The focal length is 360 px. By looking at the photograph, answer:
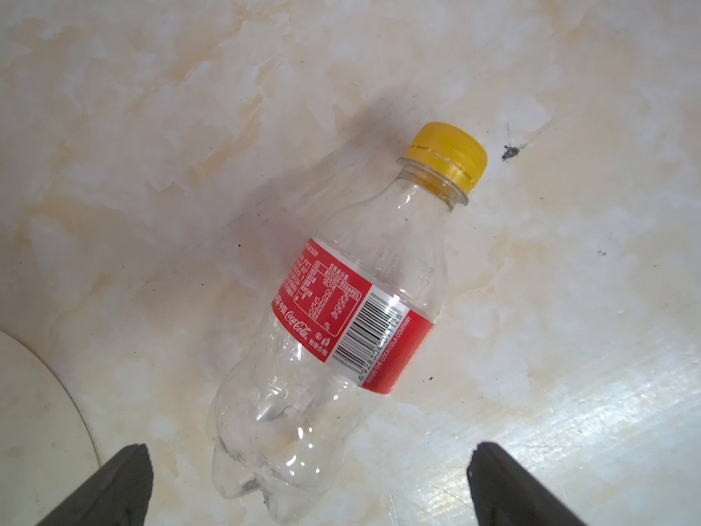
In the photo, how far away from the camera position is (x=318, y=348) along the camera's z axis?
127mm

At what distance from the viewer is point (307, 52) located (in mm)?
184

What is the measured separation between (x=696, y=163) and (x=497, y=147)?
83mm

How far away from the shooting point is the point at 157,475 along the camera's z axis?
0.20 meters

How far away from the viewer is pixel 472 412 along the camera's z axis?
0.19 m

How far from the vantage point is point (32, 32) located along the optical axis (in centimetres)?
19.0

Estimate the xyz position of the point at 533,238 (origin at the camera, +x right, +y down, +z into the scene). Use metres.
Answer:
(0.085, -0.011, 0.183)

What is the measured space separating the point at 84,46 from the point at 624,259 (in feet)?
0.98

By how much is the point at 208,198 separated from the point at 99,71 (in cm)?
9.6

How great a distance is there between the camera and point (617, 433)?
0.609 ft

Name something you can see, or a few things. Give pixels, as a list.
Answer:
- clear plastic bottle (342,323)

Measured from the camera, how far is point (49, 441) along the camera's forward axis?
0.564ft

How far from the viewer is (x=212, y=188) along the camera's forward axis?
0.619 feet

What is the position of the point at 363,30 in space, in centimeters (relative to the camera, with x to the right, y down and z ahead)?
(0.6, -10.9, 18.3)

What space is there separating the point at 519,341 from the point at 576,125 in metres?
0.10
